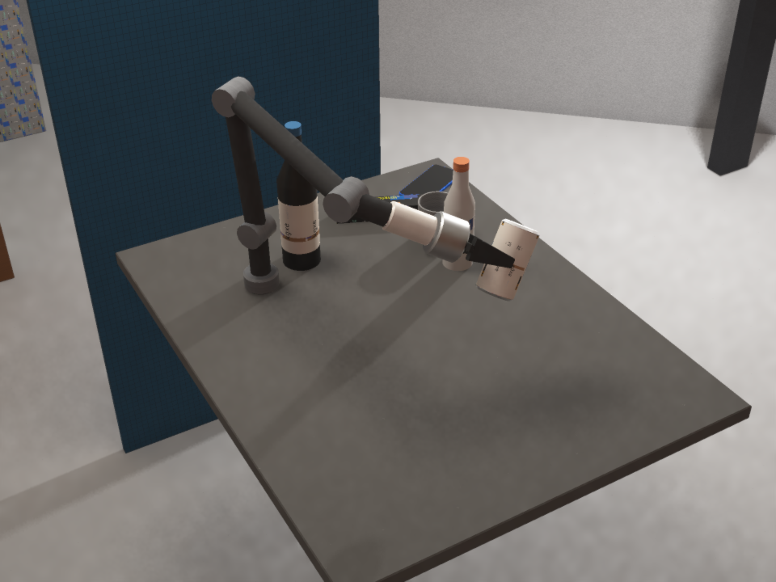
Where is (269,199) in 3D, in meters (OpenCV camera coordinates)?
(-0.295, -0.229, 2.641)

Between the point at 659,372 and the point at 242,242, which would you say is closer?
the point at 659,372

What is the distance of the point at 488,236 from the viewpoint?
2186 mm

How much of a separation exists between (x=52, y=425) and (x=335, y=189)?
1640mm

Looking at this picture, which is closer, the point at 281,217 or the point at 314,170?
the point at 314,170

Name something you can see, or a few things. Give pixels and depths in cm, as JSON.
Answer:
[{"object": "can", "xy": [515, 247], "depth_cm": 169.5}]

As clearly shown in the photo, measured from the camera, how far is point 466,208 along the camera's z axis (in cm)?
200.5

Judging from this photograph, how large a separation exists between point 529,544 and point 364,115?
113.3cm

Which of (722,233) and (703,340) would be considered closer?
(703,340)

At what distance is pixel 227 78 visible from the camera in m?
2.405

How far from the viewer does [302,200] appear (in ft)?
6.551

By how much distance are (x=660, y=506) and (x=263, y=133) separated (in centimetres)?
151.8

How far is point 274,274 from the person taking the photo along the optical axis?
2021mm

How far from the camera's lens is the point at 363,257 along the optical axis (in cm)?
212.7

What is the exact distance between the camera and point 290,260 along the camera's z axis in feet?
6.832

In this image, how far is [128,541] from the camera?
2.594 meters

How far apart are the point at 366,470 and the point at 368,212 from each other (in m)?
0.403

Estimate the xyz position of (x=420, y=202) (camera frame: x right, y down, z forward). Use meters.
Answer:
(0.067, -0.180, 2.154)
